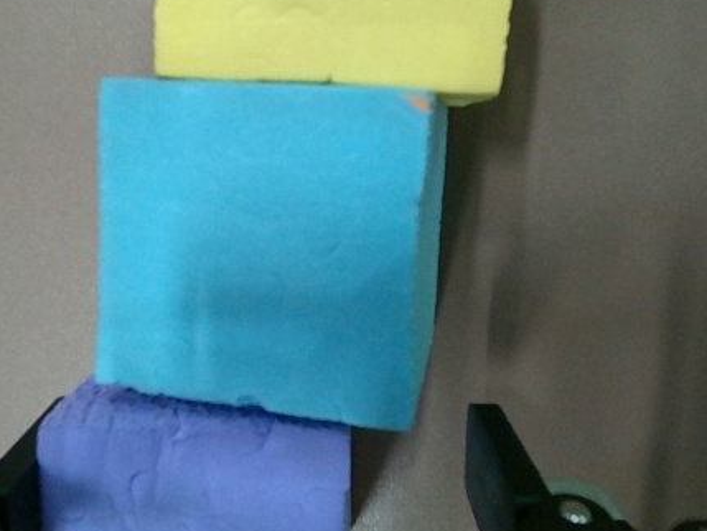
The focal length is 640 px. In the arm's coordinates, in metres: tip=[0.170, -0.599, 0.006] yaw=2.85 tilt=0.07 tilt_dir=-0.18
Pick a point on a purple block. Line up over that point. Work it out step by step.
Purple block: pixel (167, 490)
Going straight down, the gripper lands at: (279, 435)
Offset right in the picture ≈ -0.015 m
Offset up in the picture ≈ 0.011 m (as if seen from straight overhead; perspective puts the point's pixel below the landing spot)
Picture right, in the arm's axes = (cos(yaw), sin(yaw)) = (cos(2.85), sin(2.85)) = (-0.958, 0.287)
Picture up, in the arm's axes = (-sin(yaw), cos(yaw)) = (-0.287, -0.958)
Move = offset right × picture right + offset up × picture up = -0.015 × (-0.958, 0.287) + 0.011 × (-0.287, -0.958) = (0.011, -0.015) m
New position = tip + move = (0.170, -0.599) + (0.011, -0.015) = (0.181, -0.614) m
Distance to move = √(0.011² + (-0.015)²) = 0.019 m
Lined up before moving (within 0.02 m)? 0.019 < 0.02, so yes
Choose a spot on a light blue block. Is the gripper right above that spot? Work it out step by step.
Light blue block: pixel (272, 210)
Going straight down, the gripper lands at: (279, 435)
Offset right in the picture ≈ 0.006 m
Offset up in the picture ≈ 0.063 m
Picture right, in the arm's axes = (cos(yaw), sin(yaw)) = (cos(2.85), sin(2.85)) = (-0.958, 0.287)
Picture up, in the arm's axes = (-sin(yaw), cos(yaw)) = (-0.287, -0.958)
Move = offset right × picture right + offset up × picture up = 0.006 × (-0.958, 0.287) + 0.063 × (-0.287, -0.958) = (-0.024, -0.059) m
New position = tip + move = (0.170, -0.599) + (-0.024, -0.059) = (0.146, -0.658) m
Distance to move = √((-0.024)² + (-0.059)²) = 0.064 m
Lined up (within 0.02 m)? 0.064 ≥ 0.02, so no
